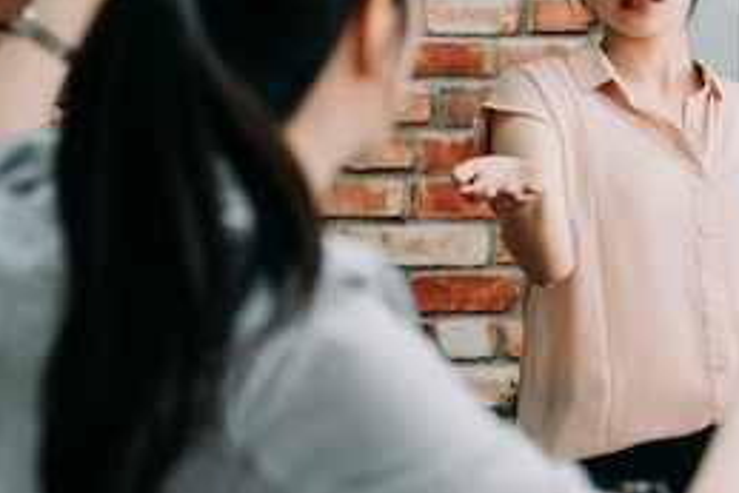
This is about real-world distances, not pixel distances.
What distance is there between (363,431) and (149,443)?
0.08m

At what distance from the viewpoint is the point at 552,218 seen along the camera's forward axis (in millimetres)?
2377

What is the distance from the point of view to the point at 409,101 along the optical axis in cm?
320

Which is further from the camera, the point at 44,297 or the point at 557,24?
the point at 557,24

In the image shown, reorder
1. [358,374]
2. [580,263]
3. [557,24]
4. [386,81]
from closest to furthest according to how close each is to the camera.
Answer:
1. [358,374]
2. [386,81]
3. [580,263]
4. [557,24]

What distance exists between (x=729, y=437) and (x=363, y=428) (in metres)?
0.21

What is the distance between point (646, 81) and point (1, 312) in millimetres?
1739

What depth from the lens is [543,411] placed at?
8.05 feet

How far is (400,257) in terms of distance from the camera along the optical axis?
3.15m

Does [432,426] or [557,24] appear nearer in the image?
[432,426]

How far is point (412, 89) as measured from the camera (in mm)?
3204

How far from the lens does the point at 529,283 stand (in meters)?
2.55

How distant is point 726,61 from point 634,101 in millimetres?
442

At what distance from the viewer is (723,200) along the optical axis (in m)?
2.47

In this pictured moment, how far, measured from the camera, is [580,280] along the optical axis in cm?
245

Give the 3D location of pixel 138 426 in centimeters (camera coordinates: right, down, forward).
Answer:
(-9, 7, 80)

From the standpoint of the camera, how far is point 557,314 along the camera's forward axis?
246cm

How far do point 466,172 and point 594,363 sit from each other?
22.9 inches

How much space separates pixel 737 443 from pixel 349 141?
239mm

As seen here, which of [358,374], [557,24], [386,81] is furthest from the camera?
[557,24]

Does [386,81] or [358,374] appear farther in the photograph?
[386,81]

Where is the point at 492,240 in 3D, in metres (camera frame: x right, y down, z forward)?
(0.19, -0.01, 3.16)

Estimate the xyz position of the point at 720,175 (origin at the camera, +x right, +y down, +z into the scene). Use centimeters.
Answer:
(43, -9, 248)
